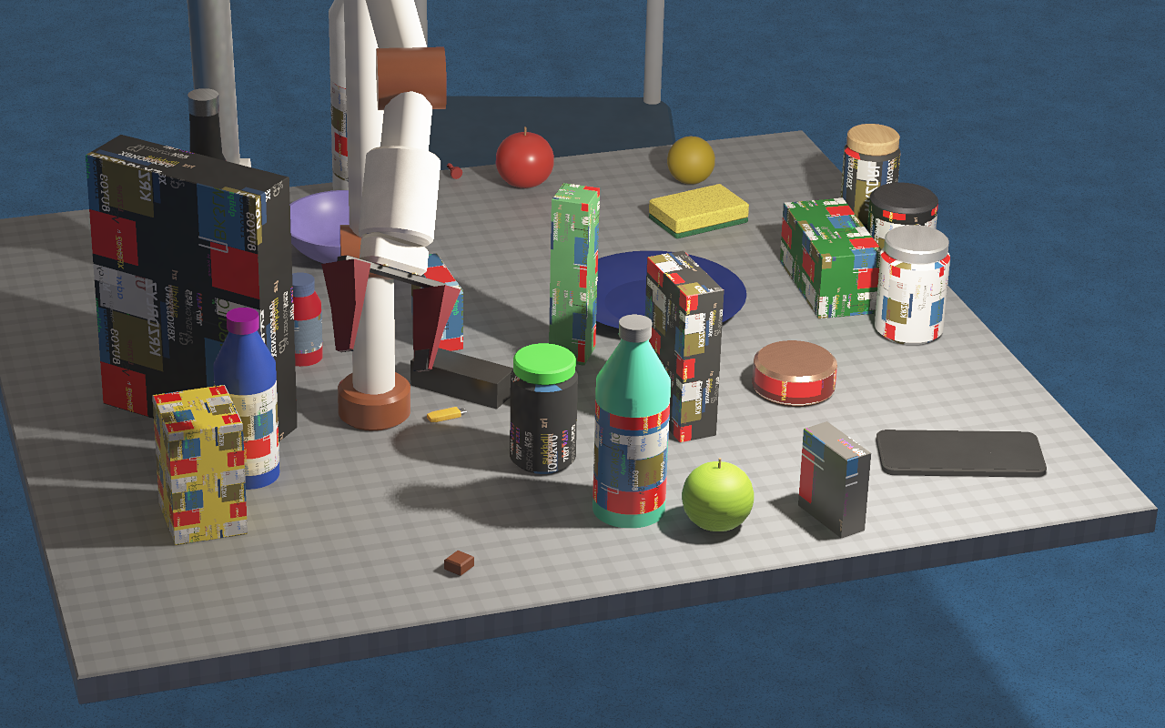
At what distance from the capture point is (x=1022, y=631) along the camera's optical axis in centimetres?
391.8

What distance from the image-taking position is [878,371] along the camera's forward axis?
2.81 m

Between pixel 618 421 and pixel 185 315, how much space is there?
44.7cm

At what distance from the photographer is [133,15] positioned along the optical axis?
19.497 feet

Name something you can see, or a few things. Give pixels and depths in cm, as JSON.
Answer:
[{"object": "jar", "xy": [912, 285], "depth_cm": 282.1}, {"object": "bottle", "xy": [632, 430], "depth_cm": 248.1}]

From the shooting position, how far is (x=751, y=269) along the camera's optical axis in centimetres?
300.9

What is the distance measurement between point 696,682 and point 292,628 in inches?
58.54

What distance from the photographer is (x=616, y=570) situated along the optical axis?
97.18 inches

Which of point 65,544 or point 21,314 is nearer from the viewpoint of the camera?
point 65,544

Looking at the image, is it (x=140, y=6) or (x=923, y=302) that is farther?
(x=140, y=6)

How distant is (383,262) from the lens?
2335mm

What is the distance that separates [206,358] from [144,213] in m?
0.15

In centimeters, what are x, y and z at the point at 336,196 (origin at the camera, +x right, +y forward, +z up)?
(-27.8, 306.1, 19.0)

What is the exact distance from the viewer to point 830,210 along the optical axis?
2.98 m

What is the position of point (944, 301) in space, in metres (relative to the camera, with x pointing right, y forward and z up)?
(0.381, 2.852, 0.066)

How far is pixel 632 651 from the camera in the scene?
385.2 cm

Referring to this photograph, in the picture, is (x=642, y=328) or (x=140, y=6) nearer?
(x=642, y=328)

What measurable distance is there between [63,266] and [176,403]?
0.56 metres
